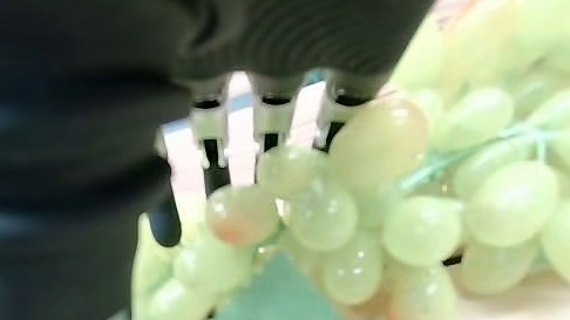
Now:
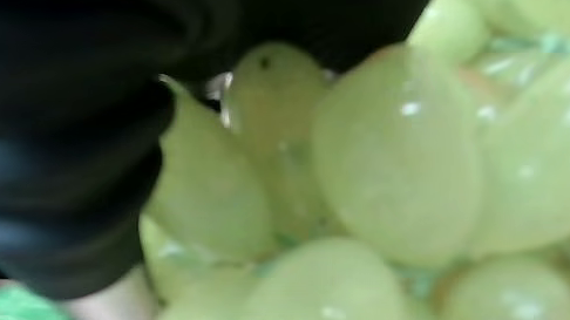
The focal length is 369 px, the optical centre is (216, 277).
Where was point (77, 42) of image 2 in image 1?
on the gripper
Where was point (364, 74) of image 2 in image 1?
moved
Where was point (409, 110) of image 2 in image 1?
moved
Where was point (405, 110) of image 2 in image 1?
moved
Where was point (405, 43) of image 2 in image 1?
moved
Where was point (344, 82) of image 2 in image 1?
moved
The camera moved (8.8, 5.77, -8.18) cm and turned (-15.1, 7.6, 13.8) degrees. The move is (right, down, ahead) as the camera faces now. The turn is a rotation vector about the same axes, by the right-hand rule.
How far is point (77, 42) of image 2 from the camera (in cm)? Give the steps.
Same point in image 1: it moves with the camera, so can't triangulate
Depth by eye ≈ 4.2 cm
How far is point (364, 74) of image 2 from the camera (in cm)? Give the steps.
Same point in image 1: it moved, so can't triangulate
Depth by eye ≈ 7.4 cm
